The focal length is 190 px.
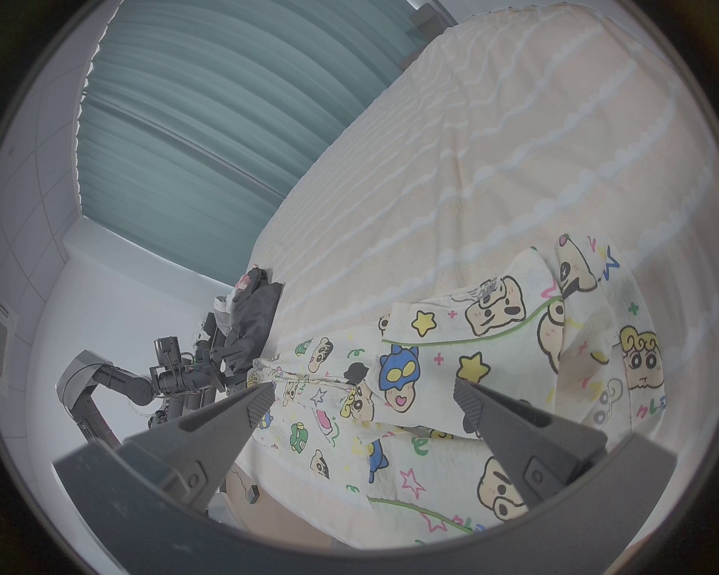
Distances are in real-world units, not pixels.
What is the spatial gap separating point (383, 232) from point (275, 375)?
0.310m

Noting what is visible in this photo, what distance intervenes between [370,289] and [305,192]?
0.794 m

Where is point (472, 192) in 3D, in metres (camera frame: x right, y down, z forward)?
(0.126, -0.106, 0.184)

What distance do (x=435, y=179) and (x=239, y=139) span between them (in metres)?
1.595

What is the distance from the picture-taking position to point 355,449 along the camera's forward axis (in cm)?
16.3

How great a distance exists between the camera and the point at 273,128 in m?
1.062

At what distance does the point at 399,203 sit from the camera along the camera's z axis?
0.914ft

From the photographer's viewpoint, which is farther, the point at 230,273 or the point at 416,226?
the point at 230,273

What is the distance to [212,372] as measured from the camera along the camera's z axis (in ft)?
1.170

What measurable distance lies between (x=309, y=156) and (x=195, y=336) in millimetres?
2386

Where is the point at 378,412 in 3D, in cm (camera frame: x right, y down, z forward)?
(1.6, 10.3, 14.4)

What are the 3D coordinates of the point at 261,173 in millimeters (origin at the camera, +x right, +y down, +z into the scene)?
(-784, -919, 1325)

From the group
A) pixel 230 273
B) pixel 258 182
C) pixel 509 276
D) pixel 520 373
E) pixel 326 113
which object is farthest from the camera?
pixel 230 273

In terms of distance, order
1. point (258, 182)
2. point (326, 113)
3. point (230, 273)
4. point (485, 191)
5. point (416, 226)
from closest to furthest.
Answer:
point (485, 191), point (416, 226), point (326, 113), point (258, 182), point (230, 273)

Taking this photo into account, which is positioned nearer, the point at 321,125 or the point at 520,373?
the point at 520,373

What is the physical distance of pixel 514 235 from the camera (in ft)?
0.463

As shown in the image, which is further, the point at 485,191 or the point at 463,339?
the point at 485,191

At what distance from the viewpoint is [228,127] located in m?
0.973

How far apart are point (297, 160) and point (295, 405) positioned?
1.595m

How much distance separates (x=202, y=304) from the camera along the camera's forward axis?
2054 mm

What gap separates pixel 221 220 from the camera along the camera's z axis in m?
1.620

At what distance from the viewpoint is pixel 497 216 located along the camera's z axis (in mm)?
157

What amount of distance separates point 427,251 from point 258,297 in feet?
1.580
